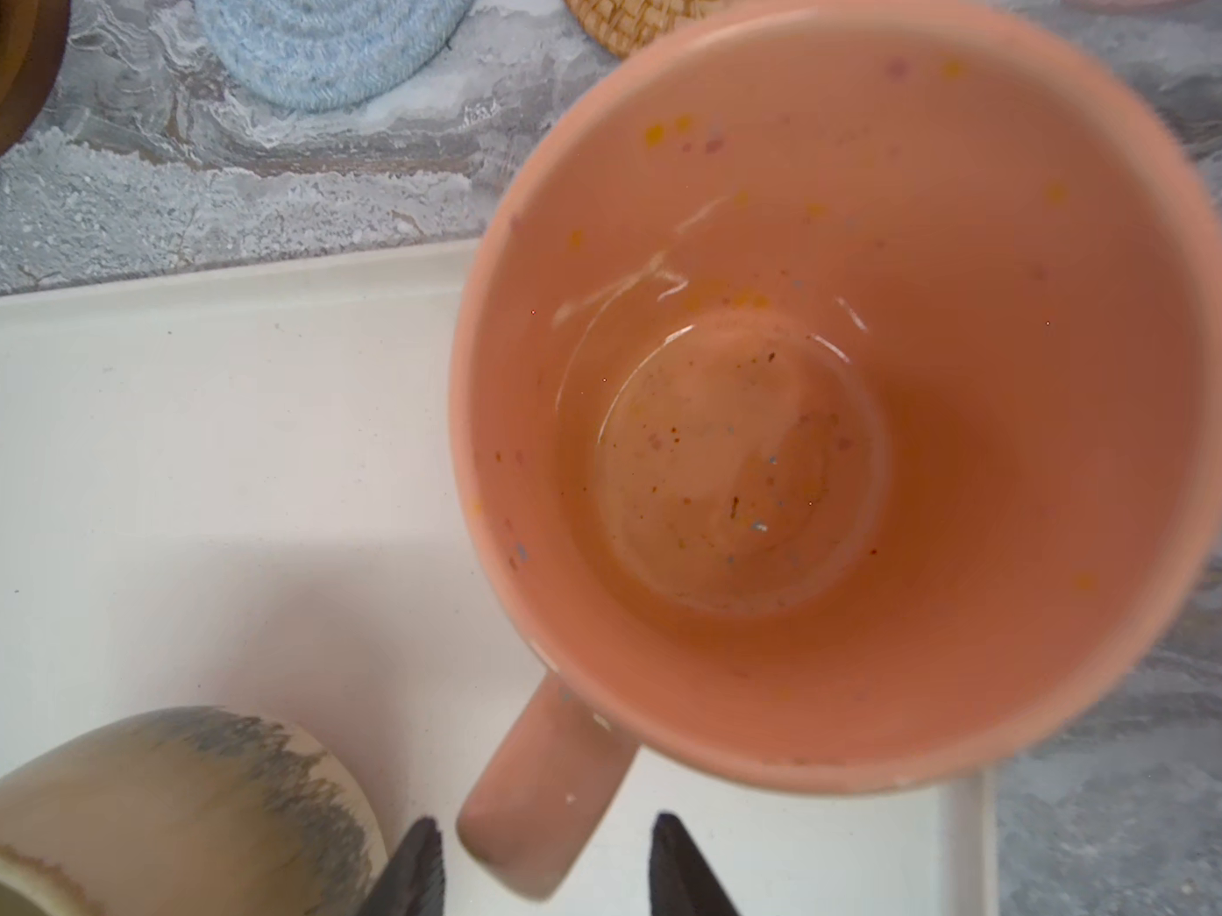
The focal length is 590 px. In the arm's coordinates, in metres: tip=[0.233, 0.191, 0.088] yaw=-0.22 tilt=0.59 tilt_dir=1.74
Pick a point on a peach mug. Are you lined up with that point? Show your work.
Peach mug: pixel (833, 409)
Where the gripper would land: (535, 850)
Gap right in the picture ≈ 0.060 m
Gap up in the picture ≈ 0.078 m
Picture right, in the arm's axes = (cos(yaw), sin(yaw)) = (cos(-0.22), sin(-0.22)) = (0.976, -0.218)
Picture up, in the arm's axes = (-sin(yaw), cos(yaw)) = (0.218, 0.976)
Move = gap right · picture right + gap up · picture up = 0.060 · (0.976, -0.218) + 0.078 · (0.218, 0.976) = (0.076, 0.063) m
Target = tip + move = (0.233, 0.191) + (0.076, 0.063) = (0.309, 0.254) m
Length of the move = √(0.076² + 0.063²) = 0.099 m
Lined up (within 0.02 m)? 0.099 ≥ 0.02, so no
